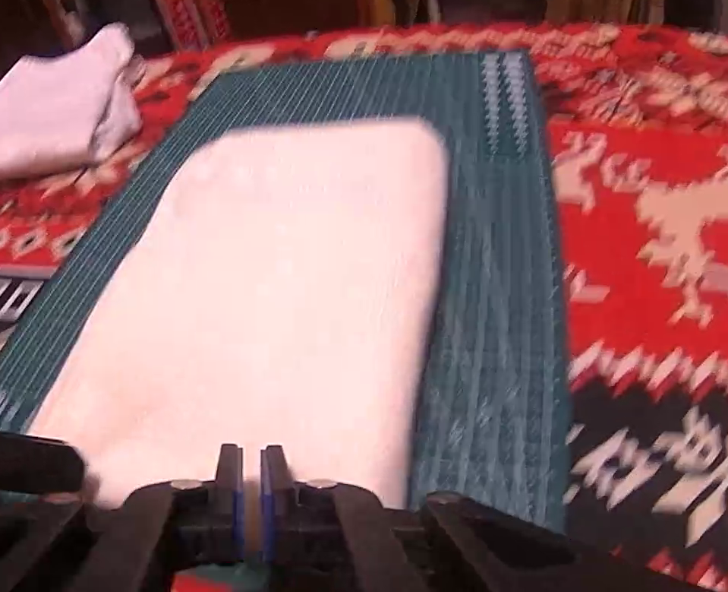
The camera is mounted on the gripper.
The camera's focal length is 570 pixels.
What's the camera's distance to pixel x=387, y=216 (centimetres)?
Its depth is about 24.9 cm.
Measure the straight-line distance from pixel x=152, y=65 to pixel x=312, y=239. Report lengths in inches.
19.4 in
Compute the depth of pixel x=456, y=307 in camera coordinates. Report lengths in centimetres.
About 25.7 cm.
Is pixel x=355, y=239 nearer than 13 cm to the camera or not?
No.
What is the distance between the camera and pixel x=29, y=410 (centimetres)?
It's roughly 24.6 cm from the lens.
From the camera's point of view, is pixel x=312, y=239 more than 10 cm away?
Yes.
